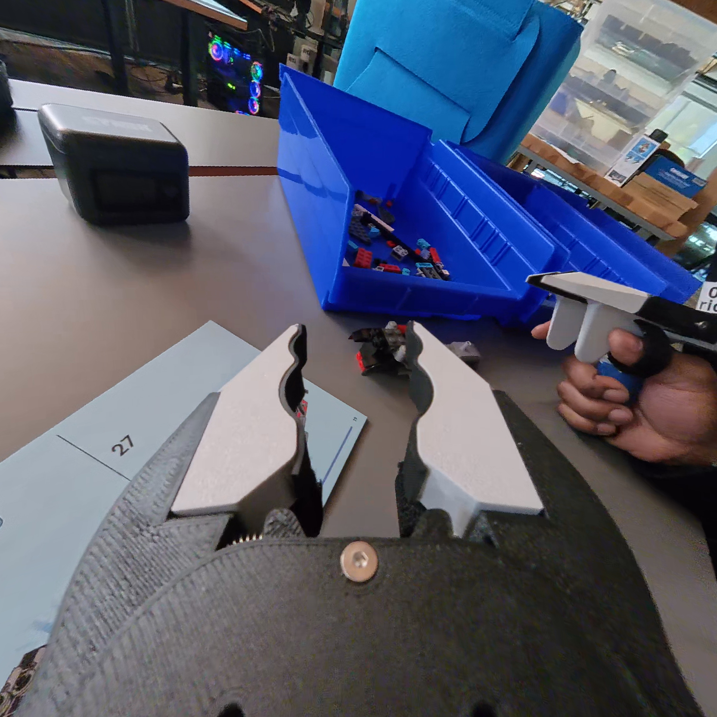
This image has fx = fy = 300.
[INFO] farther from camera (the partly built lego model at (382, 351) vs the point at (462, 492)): partly built lego model at (382, 351)
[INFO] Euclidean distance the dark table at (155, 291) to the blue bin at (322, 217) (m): 0.130
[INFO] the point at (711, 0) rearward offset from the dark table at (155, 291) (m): 3.425
